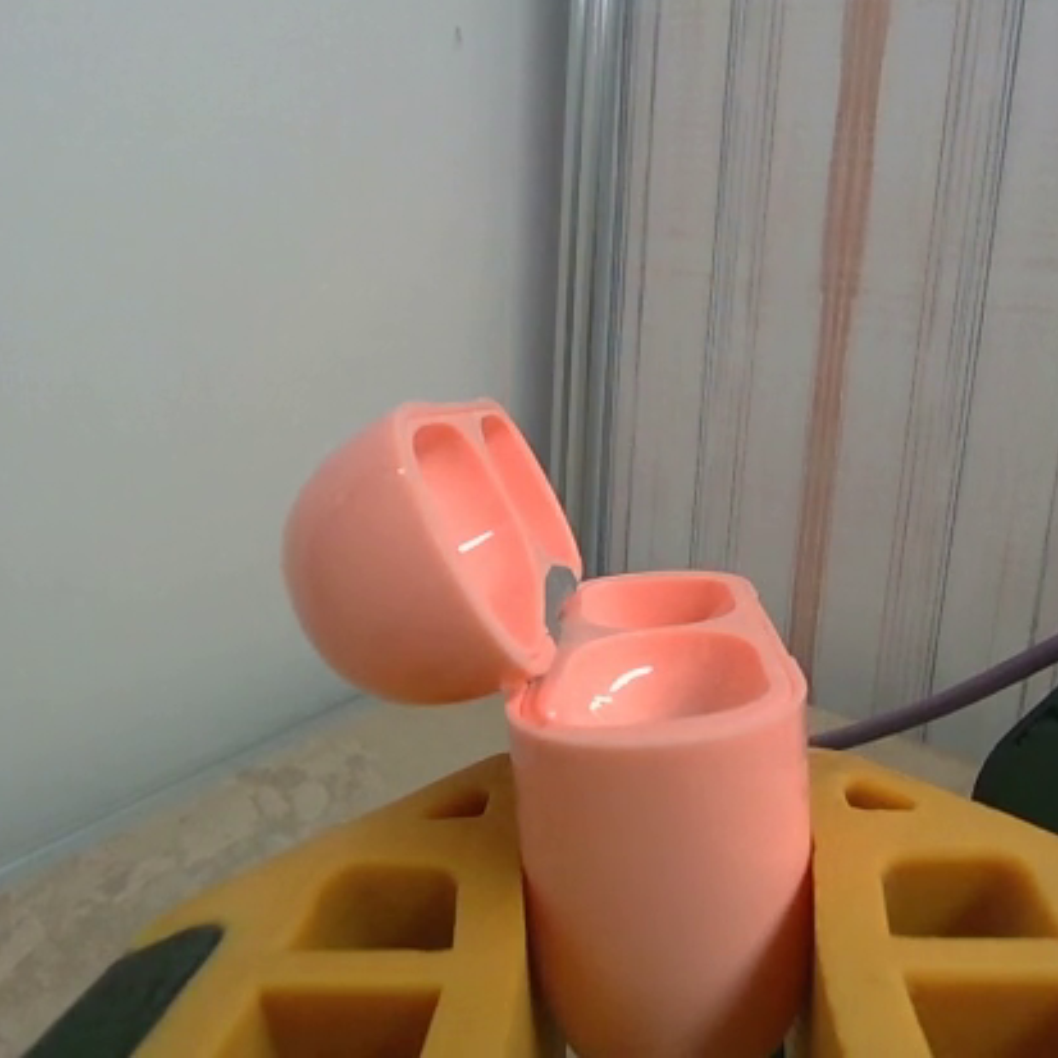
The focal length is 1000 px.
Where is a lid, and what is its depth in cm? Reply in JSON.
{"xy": [431, 564], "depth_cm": 6.5}
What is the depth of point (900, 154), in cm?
79.0
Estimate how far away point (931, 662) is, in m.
0.83
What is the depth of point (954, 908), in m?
0.07
